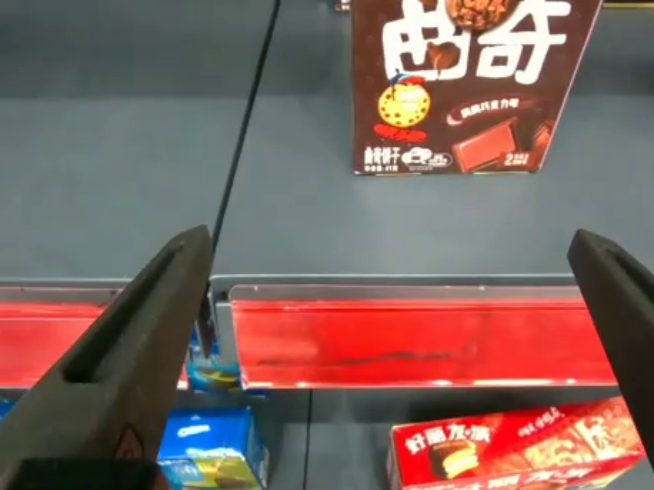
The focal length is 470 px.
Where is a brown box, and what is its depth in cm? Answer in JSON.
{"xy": [469, 79], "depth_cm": 18.9}
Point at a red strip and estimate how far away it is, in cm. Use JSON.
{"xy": [404, 343], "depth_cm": 19.1}
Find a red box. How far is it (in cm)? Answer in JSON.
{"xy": [520, 450], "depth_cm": 44.4}
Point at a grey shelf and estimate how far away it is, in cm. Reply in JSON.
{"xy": [76, 143], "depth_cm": 24.7}
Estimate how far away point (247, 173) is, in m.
0.231
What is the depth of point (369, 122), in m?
0.203
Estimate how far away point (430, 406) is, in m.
0.578
